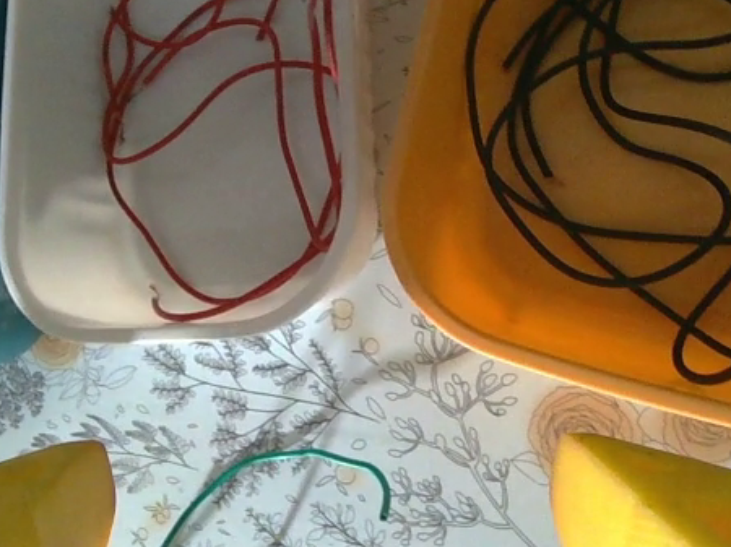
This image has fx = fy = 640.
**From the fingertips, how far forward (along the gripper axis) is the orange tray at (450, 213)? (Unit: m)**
0.153 m

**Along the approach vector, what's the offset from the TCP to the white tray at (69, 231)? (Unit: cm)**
19.8 cm

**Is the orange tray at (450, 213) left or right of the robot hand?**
right

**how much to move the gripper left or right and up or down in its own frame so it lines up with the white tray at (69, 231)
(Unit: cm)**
left 11.9 cm, down 5.4 cm

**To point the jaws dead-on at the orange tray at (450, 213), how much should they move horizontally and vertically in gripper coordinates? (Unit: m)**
right 0.048 m, down 0.026 m

